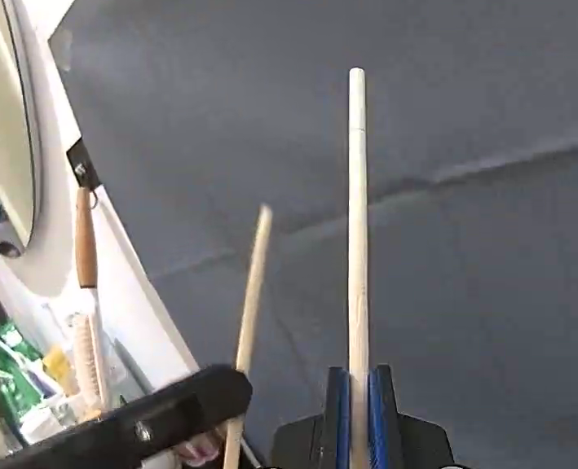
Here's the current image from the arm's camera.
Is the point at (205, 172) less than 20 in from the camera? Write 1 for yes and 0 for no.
1
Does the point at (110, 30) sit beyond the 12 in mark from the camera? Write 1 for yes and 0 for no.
1
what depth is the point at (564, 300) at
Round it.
11 in
